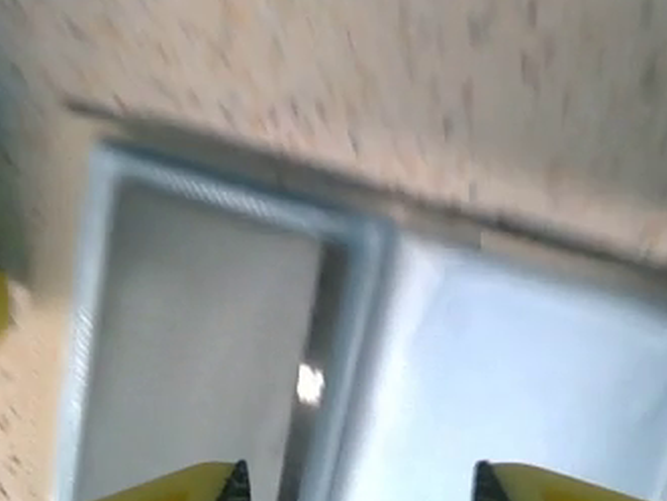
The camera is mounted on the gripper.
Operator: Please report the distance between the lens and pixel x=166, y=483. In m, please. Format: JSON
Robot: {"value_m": 0.086}
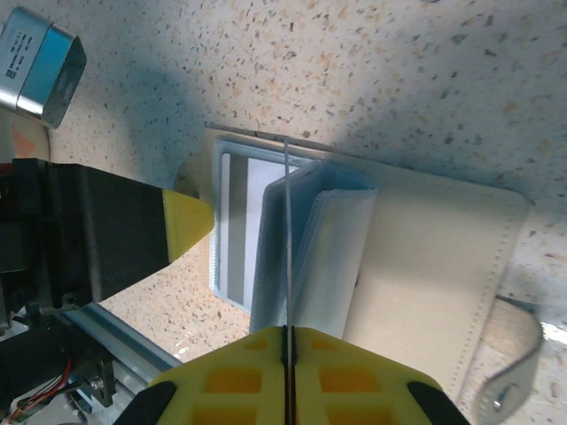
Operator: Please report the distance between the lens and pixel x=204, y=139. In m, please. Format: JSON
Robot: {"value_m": 0.205}
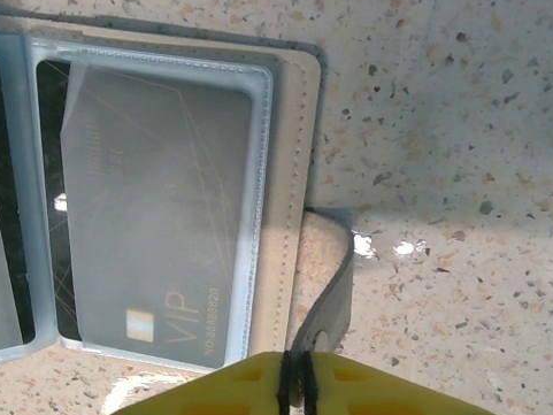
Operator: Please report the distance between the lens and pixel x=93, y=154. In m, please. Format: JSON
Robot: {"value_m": 0.126}
